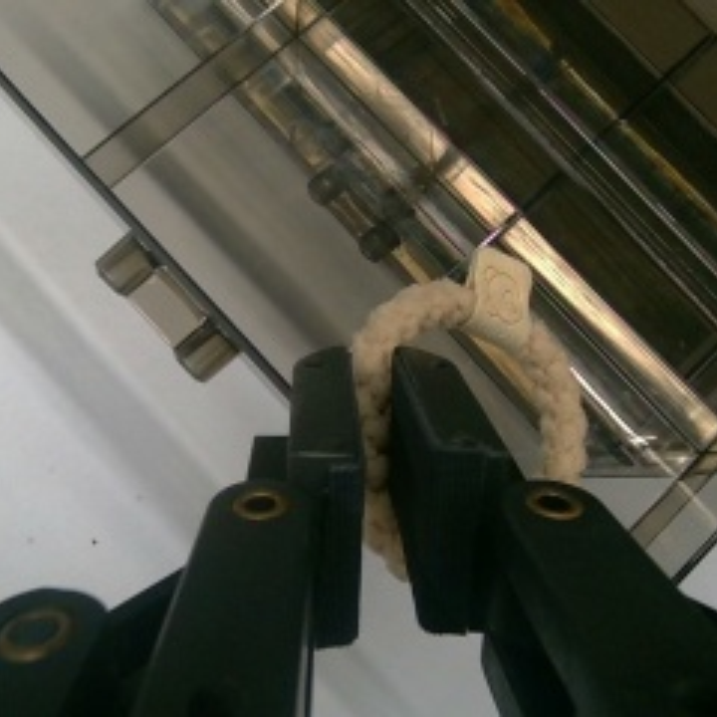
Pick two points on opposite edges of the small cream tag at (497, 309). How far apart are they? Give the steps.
Physical span ~ 1.3 cm
Edges: (494, 342), (504, 256)
Apparent span = sqrt((504 - 494)**2 + (342 - 256)**2) = 87 px
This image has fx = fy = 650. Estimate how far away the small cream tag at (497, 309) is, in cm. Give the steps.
Distance = focal length * physical span / apparent span = 650 * 1.3 / 87 = 9.7 cm
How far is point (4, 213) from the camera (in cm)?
22.0
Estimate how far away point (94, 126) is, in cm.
22.9
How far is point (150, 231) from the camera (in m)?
0.22
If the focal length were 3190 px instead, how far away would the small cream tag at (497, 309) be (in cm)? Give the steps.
Distance = focal length * physical span / apparent span = 3190 * 1.3 / 87 = 47.7 cm
